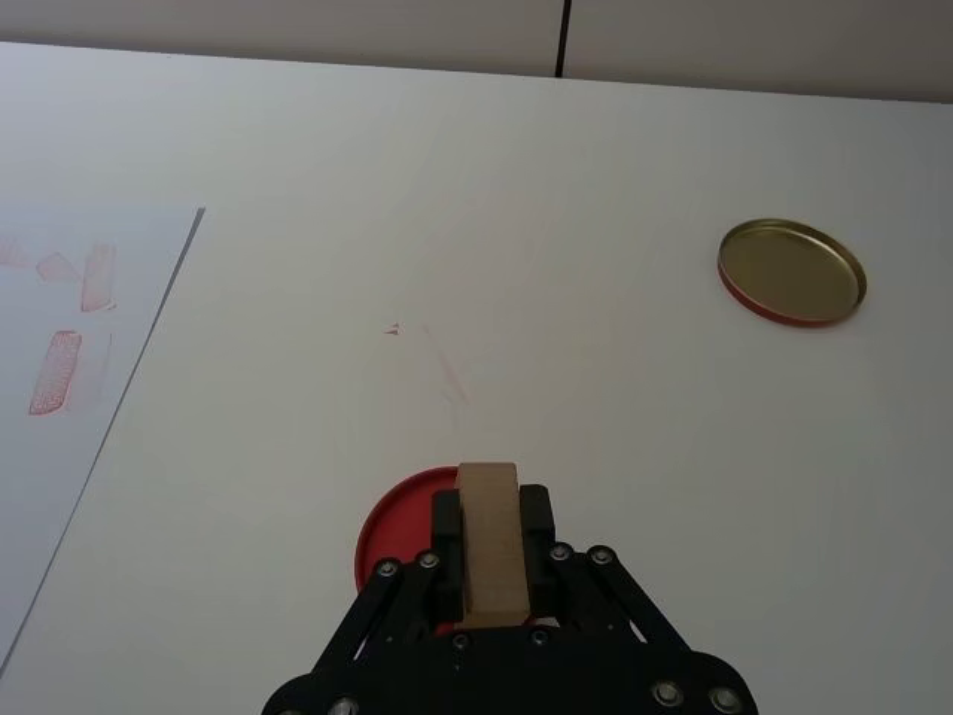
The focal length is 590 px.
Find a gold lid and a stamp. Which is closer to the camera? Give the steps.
Gold lid: at (789, 268), depth: about 28.3 cm
Stamp: at (490, 556), depth: about 15.9 cm
Comparison: 15.9 < 28.3
Closer: stamp
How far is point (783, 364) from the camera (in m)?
0.265
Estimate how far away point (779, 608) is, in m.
0.220
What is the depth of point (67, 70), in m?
0.335
